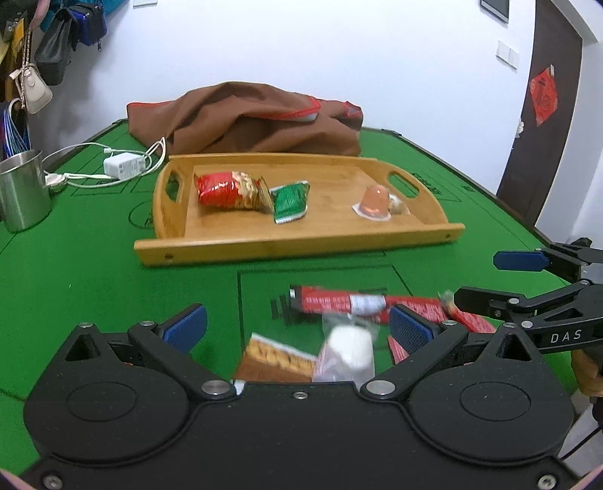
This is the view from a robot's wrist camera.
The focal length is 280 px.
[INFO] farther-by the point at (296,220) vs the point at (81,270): 4.1 inches
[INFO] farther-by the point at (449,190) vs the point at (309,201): 6.5 inches
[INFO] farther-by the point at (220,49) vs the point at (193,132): 12.1 inches
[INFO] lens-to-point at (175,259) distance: 9.2 inches
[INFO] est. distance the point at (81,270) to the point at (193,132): 11.2 inches
